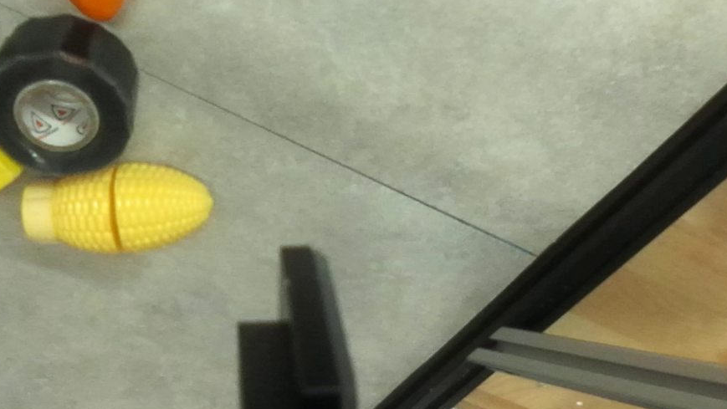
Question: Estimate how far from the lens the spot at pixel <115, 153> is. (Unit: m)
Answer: Approximately 0.344 metres.

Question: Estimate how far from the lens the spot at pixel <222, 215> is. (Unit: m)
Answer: Approximately 0.407 metres.

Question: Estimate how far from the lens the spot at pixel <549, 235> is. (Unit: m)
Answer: Approximately 0.426 metres.

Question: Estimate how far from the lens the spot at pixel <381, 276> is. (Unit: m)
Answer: Approximately 0.438 metres.

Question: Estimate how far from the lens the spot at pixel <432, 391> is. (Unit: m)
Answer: Approximately 0.477 metres.

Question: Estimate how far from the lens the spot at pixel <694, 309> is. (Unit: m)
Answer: Approximately 0.458 metres.

